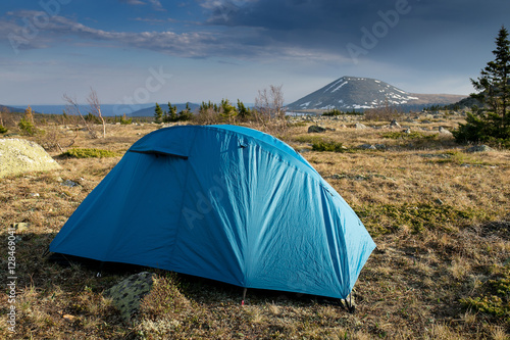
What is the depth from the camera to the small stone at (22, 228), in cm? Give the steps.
Opposite edges: (13, 226), (29, 225)
Physical size across the line of sight ≈ 35.5 cm
Size in the image = √((29 − 13)² + (226 − 225)²) = 16 px
Focal length ≈ 290 px
Distance = focal length × physical size ÷ size in the image = 290 × 35.5 ÷ 16 = 643.4 cm
